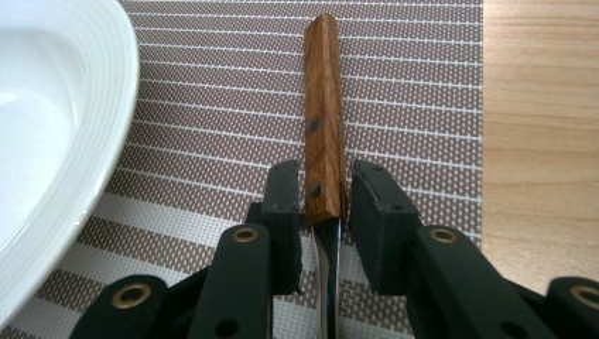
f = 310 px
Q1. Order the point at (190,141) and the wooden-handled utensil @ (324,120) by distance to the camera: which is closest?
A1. The wooden-handled utensil @ (324,120).

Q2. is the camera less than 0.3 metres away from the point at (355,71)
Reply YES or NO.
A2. YES.

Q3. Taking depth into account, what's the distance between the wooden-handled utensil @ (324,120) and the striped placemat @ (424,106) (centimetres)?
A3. 5.3 centimetres.

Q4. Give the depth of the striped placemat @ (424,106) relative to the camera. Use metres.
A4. 0.127 metres.

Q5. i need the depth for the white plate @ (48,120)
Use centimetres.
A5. 15.0 centimetres.

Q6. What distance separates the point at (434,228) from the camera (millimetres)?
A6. 70 millimetres.

